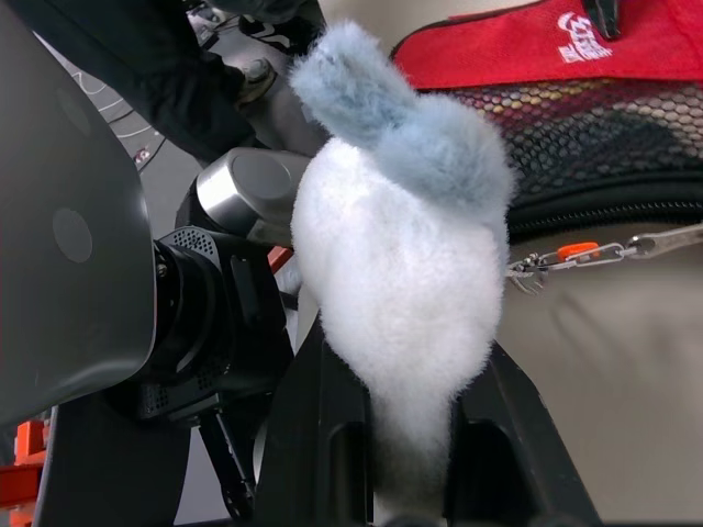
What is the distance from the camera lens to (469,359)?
62 millimetres

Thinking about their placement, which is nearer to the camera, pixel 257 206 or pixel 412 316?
pixel 412 316

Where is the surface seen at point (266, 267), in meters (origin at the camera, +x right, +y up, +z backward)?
(-0.055, -0.002, -0.300)

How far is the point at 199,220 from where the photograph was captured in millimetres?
346

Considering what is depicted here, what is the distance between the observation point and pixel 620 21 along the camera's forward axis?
170 millimetres

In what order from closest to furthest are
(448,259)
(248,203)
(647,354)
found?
1. (448,259)
2. (647,354)
3. (248,203)

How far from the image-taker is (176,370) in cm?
21.7

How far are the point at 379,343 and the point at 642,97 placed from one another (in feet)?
0.51

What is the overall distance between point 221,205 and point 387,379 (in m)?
0.30

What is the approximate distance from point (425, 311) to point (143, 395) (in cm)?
21.5

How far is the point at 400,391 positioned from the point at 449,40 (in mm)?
178

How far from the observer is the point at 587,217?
0.515 feet

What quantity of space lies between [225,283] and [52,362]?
0.397 ft

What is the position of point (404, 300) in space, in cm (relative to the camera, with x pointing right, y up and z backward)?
(0.8, -0.5, -6.1)

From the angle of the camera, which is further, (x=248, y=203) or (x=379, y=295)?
(x=248, y=203)

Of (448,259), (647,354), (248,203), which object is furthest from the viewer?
(248,203)

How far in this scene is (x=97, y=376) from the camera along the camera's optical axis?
14.0cm

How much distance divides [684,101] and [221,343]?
0.22 m

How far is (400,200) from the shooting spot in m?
0.06

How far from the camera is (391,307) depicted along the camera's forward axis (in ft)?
0.20

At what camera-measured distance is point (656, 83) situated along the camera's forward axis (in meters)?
0.15

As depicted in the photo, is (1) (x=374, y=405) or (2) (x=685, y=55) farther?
(2) (x=685, y=55)

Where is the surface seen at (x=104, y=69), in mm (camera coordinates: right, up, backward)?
(-480, 388, -851)
